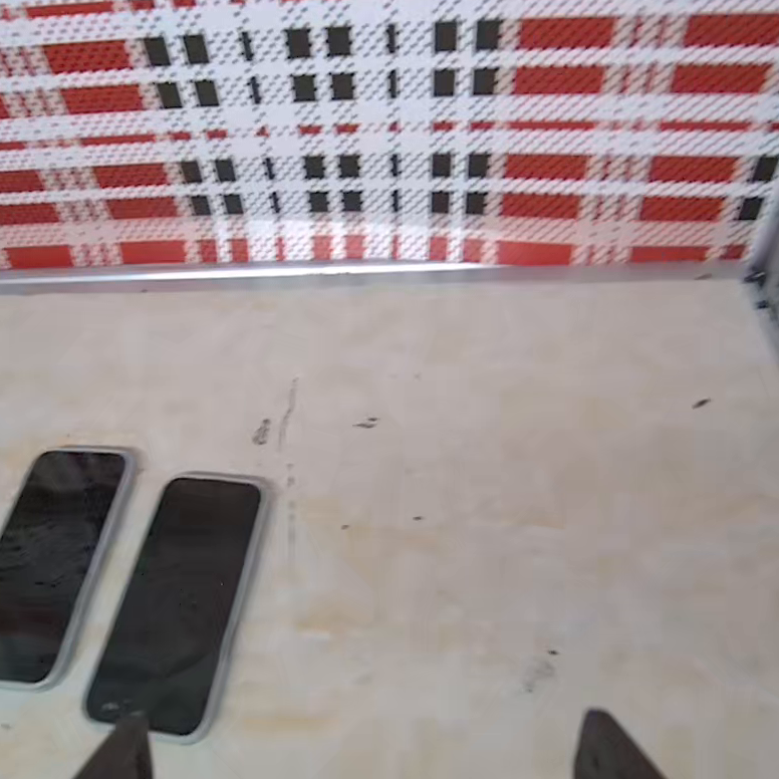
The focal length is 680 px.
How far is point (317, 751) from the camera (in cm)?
34.8
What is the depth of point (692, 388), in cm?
47.1
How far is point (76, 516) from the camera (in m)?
0.437
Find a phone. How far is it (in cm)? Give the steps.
Pixel: (170, 641)
Edges: (127, 587), (235, 617)
Apparent size = sqrt((235 - 127)^2 + (617 - 587)^2) = 112 px
True size: about 6.9 cm
Depth = focal length * true size / apparent size = 680 * 6.9 / 112 = 41.9 cm
